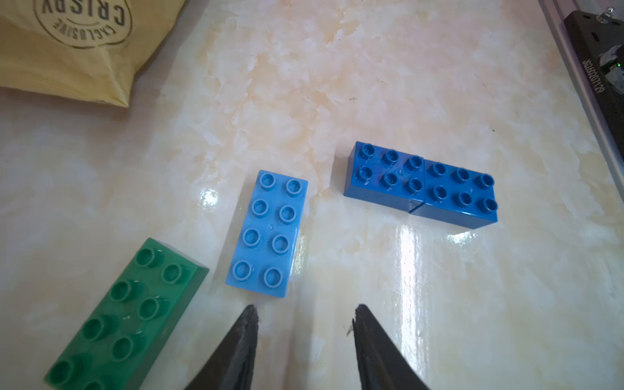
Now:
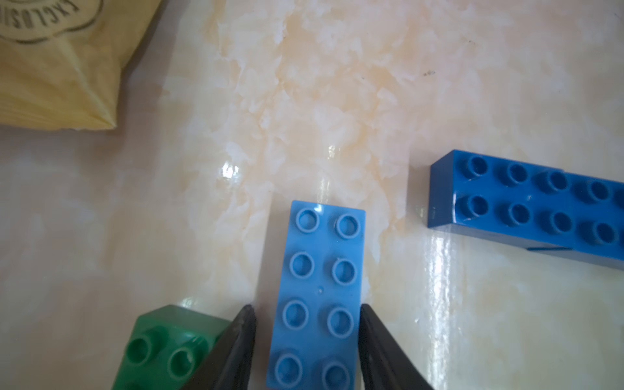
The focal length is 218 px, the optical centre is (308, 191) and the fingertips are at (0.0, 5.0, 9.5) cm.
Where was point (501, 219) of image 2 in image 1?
[382, 183]
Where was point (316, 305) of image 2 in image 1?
[266, 235]
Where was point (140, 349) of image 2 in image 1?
[145, 257]
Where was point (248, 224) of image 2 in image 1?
[215, 187]
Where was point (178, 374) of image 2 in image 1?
[168, 280]
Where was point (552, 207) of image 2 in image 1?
[412, 177]
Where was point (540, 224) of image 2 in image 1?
[405, 187]
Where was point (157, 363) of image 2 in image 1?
[155, 269]
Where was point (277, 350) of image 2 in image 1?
[236, 259]
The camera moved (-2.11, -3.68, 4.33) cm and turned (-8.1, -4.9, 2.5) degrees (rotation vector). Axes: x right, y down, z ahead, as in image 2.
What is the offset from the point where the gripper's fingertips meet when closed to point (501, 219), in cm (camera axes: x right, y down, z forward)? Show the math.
Match in image 1: (382, 183)
Lens distortion: small
With the camera's turn undone = (382, 183) rotated by (8.1, 4.9, -2.5) degrees = (404, 147)
Shift in x = 404 - 501 = -97 px
Pixels from centre = 404 - 308 = 96 px
Depth = (focal length × move right - pixels from centre × move ahead) / shift = (218 × (-2.11) - 96 × 4.33) / (-97) = (-459.98 - 415.68) / (-97) = -875.66 / (-97) = 9.0 cm
Right of the camera = (x - centre x) × depth / focal length = (501 - 308) × 9.0 / 218 = 8.0 cm
Down from the camera = (y - centre y) × depth / focal length = (219 - 191) × 9.0 / 218 = 1.2 cm
From the fingertips = (right, down, depth) - fingertips = (8.0, 1.2, 9.0) - (0.0, 5.0, 9.5) = (8.0, -3.8, -0.5) cm
Between the fingers? no
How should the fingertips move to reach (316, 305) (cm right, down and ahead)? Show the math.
Match in image 1: (266, 235)
Lens distortion: small
With the camera's turn undone = (266, 235) rotated by (8.1, 4.9, -2.5) degrees = (287, 205)
Shift in y = 205 - 305 = -100 px
Pixels from centre = 205 - 191 = 14 px
Depth = (focal length × move down - pixels from centre × move ahead) / shift = (218 × (-3.68) - 14 × 4.33) / (-100) = (-802.24 - 60.62) / (-100) = -862.86 / (-100) = 8.6 cm
Right of the camera ≈ 0.3 cm
Down from the camera ≈ 4.2 cm
From the fingertips = (right, down, depth) - fingertips = (0.3, 4.2, 8.6) - (0.0, 5.0, 9.5) = (0.3, -0.8, -0.9) cm
Between the fingers? maybe
